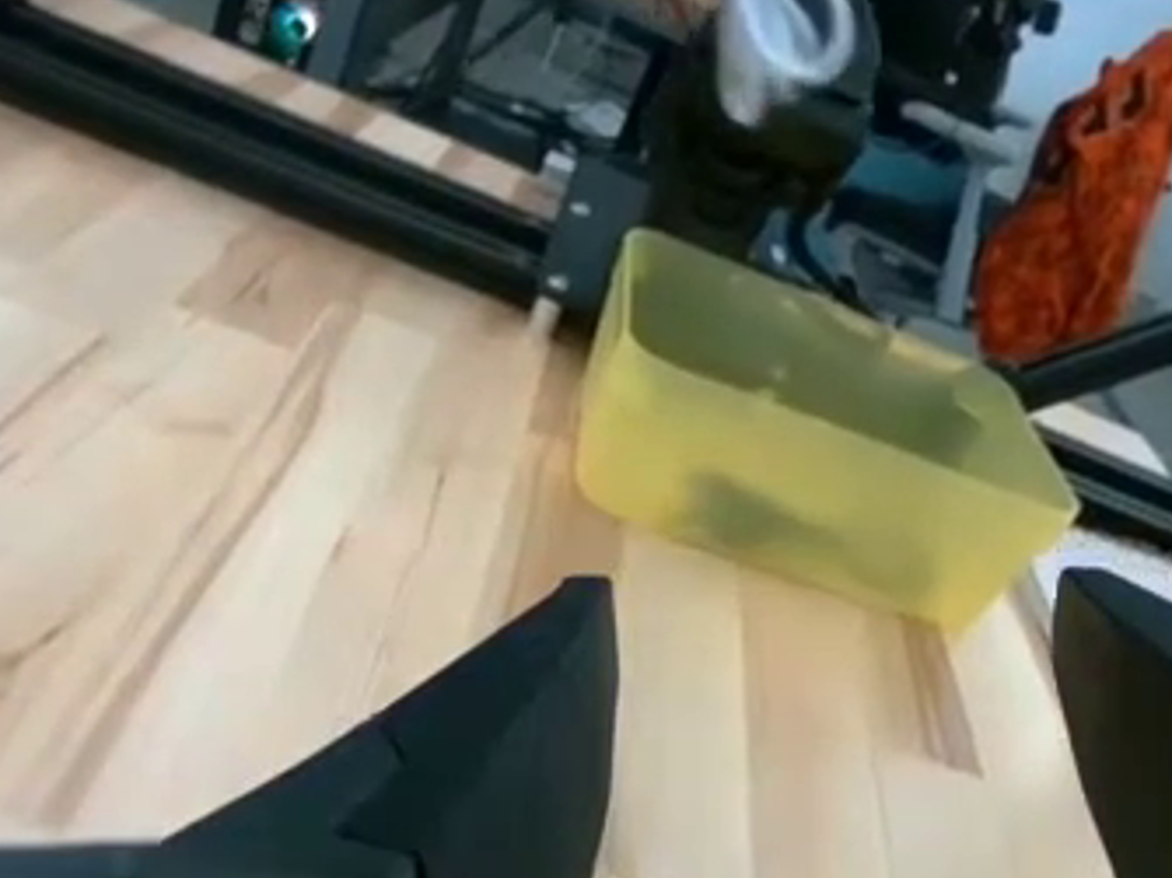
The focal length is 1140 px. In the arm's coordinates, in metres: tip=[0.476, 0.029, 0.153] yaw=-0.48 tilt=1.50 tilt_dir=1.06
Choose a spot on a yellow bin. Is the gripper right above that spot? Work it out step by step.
Yellow bin: pixel (813, 452)
Where the gripper would land: below the picture
Error right in the picture: about 0.059 m
Error up in the picture: about 0.261 m
Picture right, in the arm's axes = (cos(yaw), sin(yaw)) = (cos(-0.48), sin(-0.48)) = (0.887, -0.462)
Picture up, in the arm's axes = (-sin(yaw), cos(yaw)) = (0.462, 0.887)
Move = error right * picture right + error up * picture up = 0.059 * (0.887, -0.462) + 0.261 * (0.462, 0.887) = (0.173, 0.204) m
Goal = tip + move = (0.476, 0.029) + (0.173, 0.204) = (0.649, 0.233) m
Distance to move = sqrt(0.173^2 + 0.204^2) = 0.267 m
Lined up (within 0.02 m)? 0.267 >= 0.02, so no
